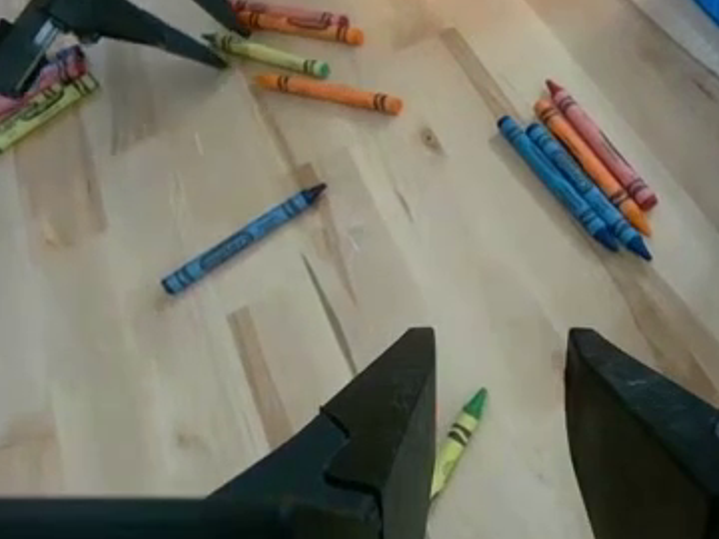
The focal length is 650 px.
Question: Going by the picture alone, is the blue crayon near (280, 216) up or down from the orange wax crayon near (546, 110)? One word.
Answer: down

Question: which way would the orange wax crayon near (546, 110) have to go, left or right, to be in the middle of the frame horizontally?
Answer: left

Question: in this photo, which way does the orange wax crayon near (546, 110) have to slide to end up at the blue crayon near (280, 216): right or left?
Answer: left

